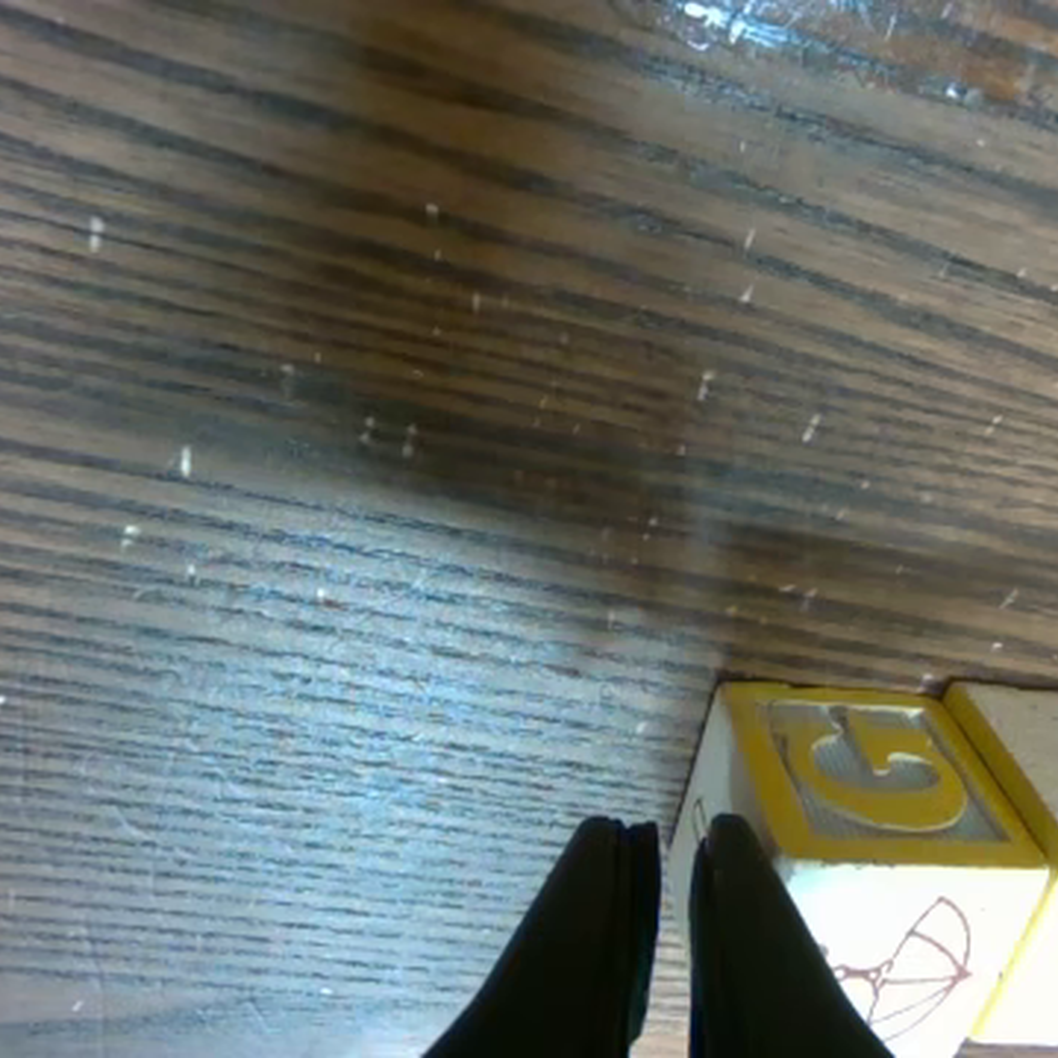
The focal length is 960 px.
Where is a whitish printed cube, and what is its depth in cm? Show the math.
Position in the image: (850, 774)
Endpoints: (703, 739), (1015, 944)
Size in the image = sqrt((1015 - 703)^2 + (944 - 739)^2) = 373 px
Real size: about 3.9 cm
Depth = focal length * real size / size in the image = 960 * 3.9 / 373 = 10.0 cm
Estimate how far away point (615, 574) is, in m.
0.109
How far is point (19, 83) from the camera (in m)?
0.081
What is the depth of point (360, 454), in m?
0.099
